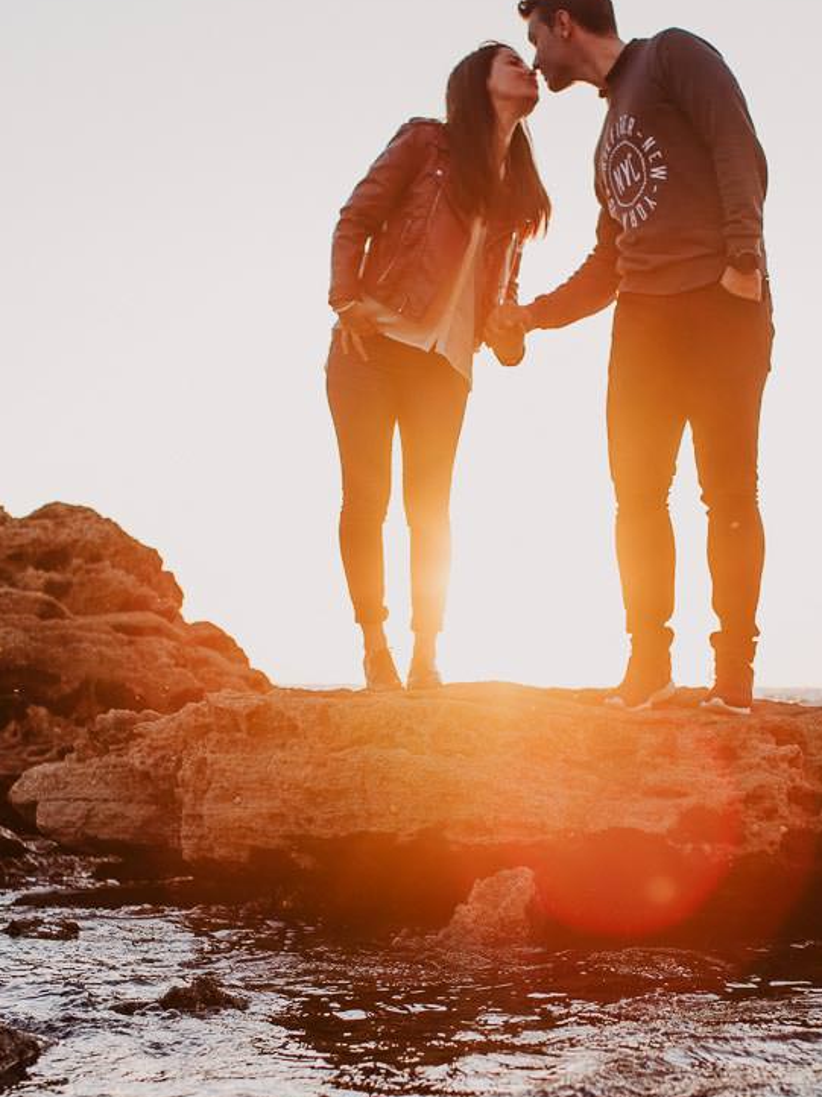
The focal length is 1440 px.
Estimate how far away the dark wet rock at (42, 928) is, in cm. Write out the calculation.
Endpoints: (5, 928), (80, 928)
Real size ≈ 37.0 cm
Size in the image = 80 − 5 = 75 px
Distance = focal length × real size ÷ size in the image = 1440 × 37.0 ÷ 75 = 710.4 cm
